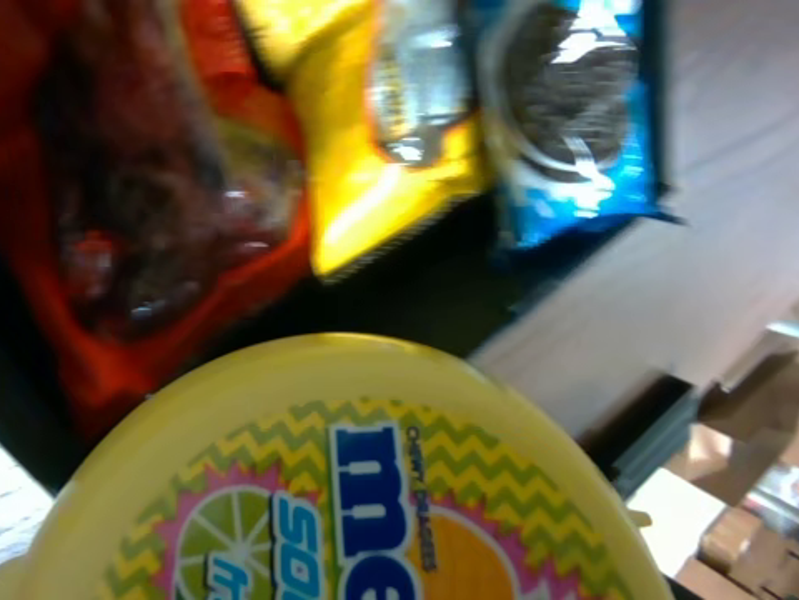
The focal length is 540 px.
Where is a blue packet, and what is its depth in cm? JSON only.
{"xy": [563, 90], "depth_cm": 13.4}
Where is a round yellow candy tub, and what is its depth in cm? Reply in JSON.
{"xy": [333, 469], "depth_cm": 6.7}
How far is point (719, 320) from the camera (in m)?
0.441
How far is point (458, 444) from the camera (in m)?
0.068
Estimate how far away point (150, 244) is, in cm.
12.7
